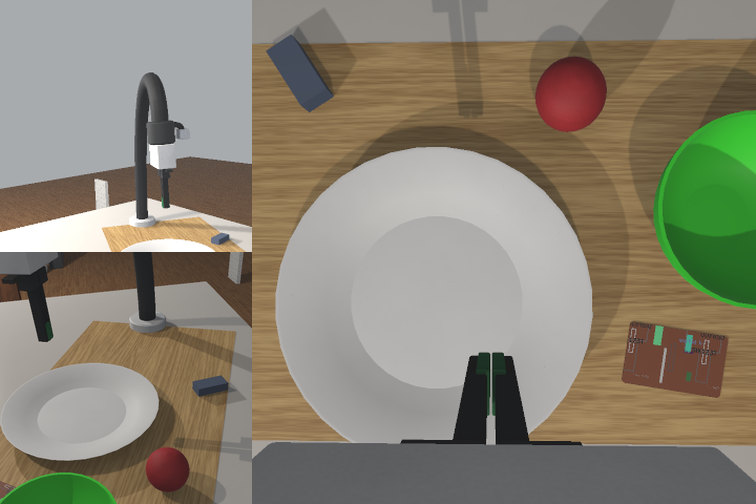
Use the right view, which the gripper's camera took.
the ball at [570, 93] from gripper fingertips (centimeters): 21
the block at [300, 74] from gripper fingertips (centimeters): 31
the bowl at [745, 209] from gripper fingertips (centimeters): 29
